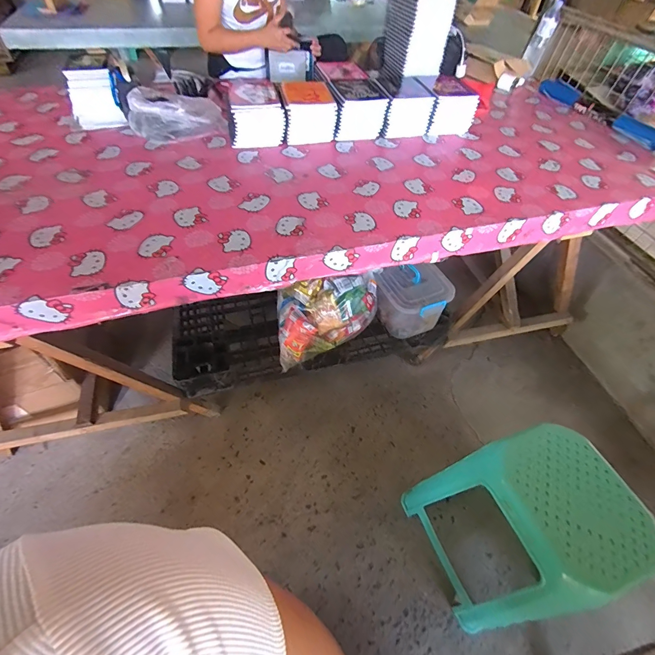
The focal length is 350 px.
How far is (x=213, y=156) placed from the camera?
108.1 cm

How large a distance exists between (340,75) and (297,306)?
89.9 centimetres

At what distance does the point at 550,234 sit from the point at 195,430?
1438 mm

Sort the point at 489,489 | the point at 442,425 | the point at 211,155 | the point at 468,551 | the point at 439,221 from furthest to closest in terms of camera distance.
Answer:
the point at 442,425
the point at 468,551
the point at 211,155
the point at 439,221
the point at 489,489

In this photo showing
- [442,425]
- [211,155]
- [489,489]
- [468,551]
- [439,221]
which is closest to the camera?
[489,489]

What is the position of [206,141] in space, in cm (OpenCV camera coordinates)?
(-39.8, -61.1, 113.5)

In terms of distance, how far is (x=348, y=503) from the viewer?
1280 mm

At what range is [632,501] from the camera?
745 mm

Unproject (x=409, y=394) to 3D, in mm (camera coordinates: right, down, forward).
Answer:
(387, 316, 1621)

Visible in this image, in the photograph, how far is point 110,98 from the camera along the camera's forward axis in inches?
49.28

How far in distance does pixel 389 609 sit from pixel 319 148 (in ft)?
4.919

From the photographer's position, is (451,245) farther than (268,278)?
Yes

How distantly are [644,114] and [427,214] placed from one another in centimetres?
146.9

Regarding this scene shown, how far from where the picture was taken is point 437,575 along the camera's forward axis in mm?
1144

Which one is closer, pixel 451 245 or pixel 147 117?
pixel 451 245

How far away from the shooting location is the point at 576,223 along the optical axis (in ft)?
3.311

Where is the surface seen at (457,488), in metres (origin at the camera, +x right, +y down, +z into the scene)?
(0.353, 0.438, 0.940)

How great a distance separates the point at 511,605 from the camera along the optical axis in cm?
85.7

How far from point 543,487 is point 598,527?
120mm

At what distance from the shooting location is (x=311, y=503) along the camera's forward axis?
1271mm

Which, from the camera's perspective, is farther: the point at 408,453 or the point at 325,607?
the point at 408,453

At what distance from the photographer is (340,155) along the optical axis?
1.114 meters

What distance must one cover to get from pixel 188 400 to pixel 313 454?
0.535 metres
